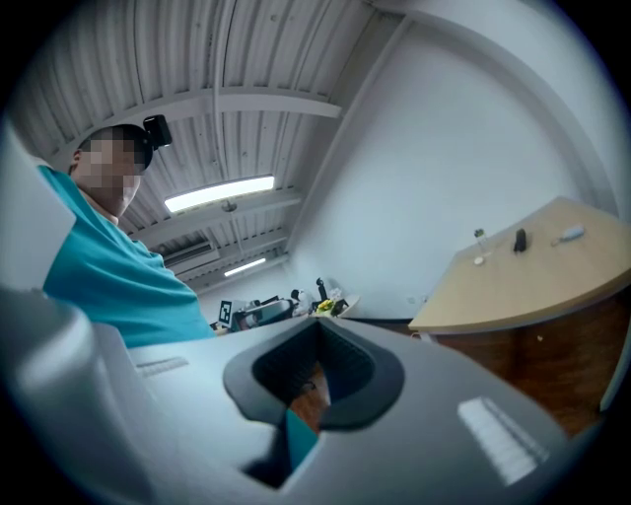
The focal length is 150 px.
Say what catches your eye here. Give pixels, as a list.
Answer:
- telephone (521, 240)

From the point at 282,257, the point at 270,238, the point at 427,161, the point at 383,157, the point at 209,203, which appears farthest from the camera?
the point at 282,257

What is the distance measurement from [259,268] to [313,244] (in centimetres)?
215.1

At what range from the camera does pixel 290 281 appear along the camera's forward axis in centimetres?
464.3

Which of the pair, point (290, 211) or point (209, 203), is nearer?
point (209, 203)

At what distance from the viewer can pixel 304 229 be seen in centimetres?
302.0

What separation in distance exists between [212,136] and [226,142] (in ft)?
0.53

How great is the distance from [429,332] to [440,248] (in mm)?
960

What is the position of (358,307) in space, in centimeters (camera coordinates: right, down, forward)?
(71.5, 99.9, 242.6)

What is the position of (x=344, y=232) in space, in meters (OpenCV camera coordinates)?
(0.390, -0.242, 2.071)

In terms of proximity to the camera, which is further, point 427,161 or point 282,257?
point 282,257

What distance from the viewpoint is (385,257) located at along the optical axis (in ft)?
5.42

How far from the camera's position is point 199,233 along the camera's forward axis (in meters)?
2.24

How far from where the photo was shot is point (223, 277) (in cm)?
378.7

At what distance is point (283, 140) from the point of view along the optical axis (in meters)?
1.56

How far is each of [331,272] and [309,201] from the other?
134.5cm

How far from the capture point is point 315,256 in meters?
3.02

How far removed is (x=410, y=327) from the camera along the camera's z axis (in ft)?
1.75
